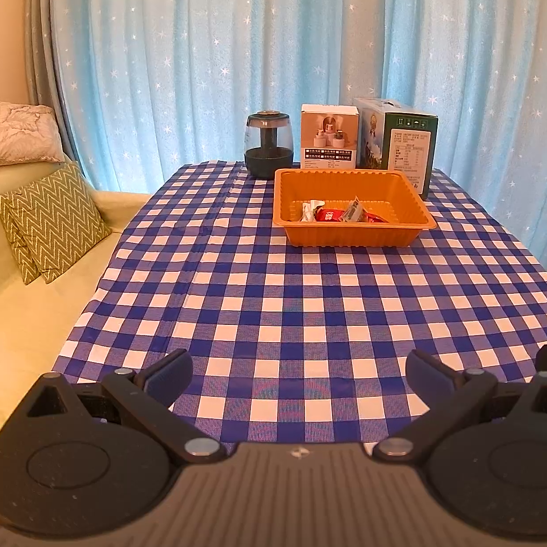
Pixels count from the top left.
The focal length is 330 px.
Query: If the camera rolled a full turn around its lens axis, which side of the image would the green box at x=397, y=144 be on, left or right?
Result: Right
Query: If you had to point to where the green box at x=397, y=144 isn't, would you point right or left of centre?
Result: Left
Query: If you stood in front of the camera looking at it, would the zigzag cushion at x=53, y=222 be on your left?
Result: No
